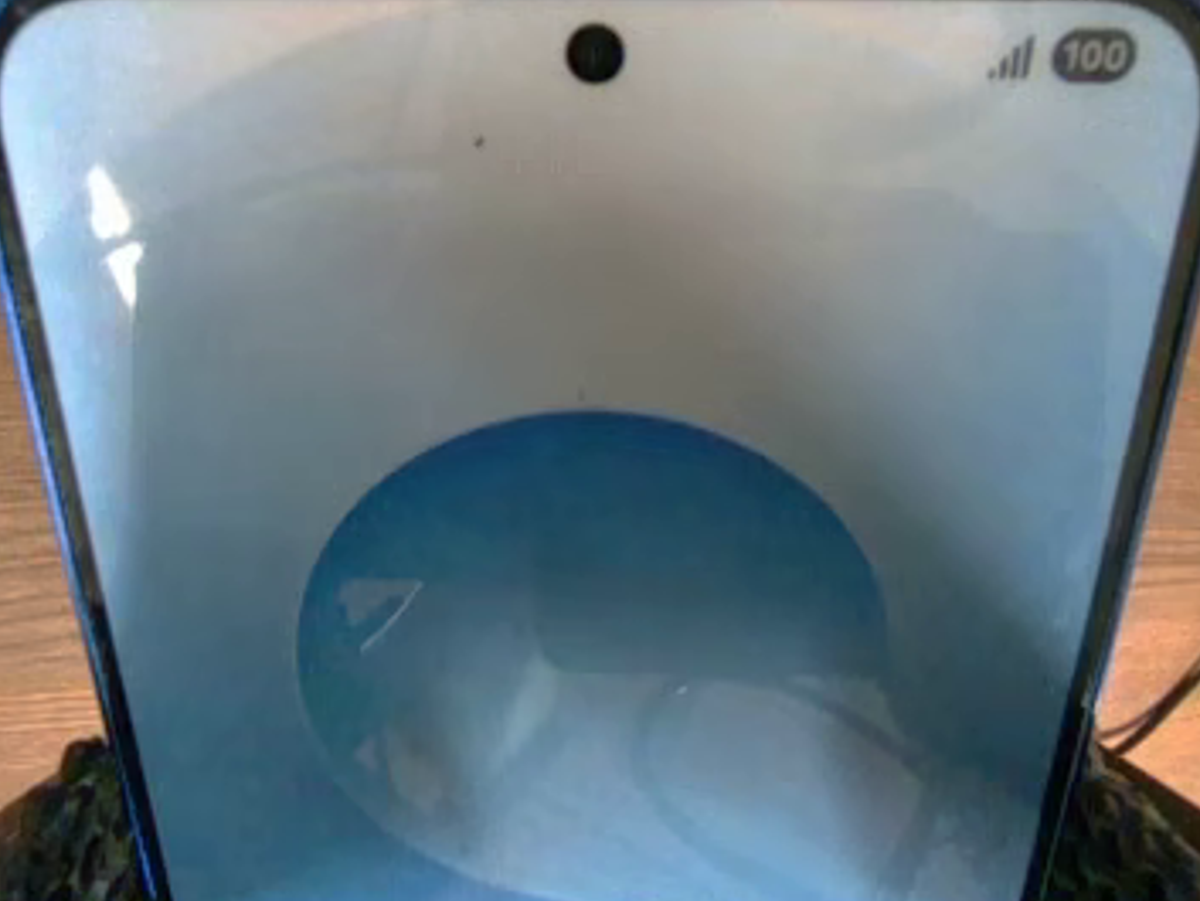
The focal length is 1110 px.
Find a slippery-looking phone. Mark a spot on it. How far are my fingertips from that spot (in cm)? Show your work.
Where the fingertips would meet: at (599, 808), depth ≈ 9.5 cm
Slippery-looking phone: at (600, 294), depth ≈ 6.5 cm
Forward = object depth − fingertip depth = 6.5 − 9.5 = -3.0 cm
Right of the fingertips ≈ 0.0 cm
Down from the fingertips ≈ -4.1 cm
Straight-line distance = √(forward² + right² + down²) = √((-3.0)² + 0.0² + (-4.1)²) = 5.1 cm
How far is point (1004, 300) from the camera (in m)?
0.063
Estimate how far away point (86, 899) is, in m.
0.081
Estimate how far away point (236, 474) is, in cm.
7.3
